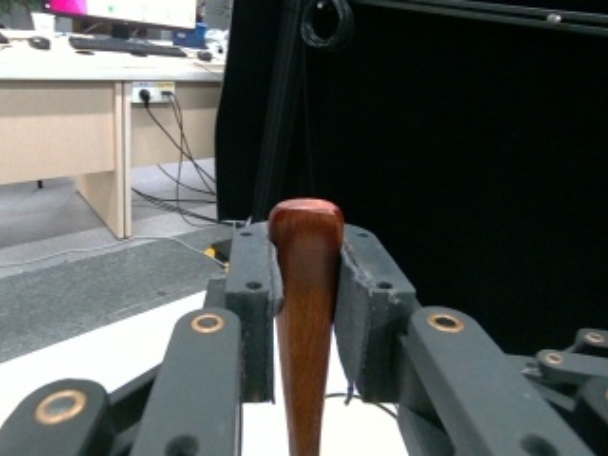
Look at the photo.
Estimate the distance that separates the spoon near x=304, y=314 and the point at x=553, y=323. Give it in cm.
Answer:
124.1 cm
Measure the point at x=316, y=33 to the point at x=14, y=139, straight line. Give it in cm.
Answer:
104.6 cm
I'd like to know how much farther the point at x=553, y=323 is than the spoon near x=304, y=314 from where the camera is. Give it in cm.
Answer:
103.5 cm
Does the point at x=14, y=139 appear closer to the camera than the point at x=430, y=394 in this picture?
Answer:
no
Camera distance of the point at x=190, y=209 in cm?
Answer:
208.2 cm
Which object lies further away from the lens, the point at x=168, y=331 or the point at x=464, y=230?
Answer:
the point at x=464, y=230
